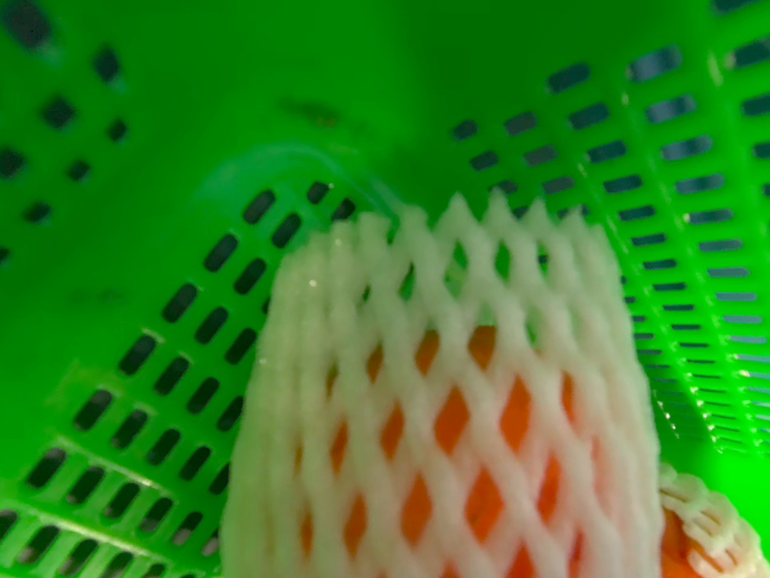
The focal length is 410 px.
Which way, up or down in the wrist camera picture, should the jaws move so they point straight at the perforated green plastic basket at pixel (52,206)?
Up
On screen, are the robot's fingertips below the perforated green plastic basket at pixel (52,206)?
Yes
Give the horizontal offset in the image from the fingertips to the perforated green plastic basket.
59 mm to the left
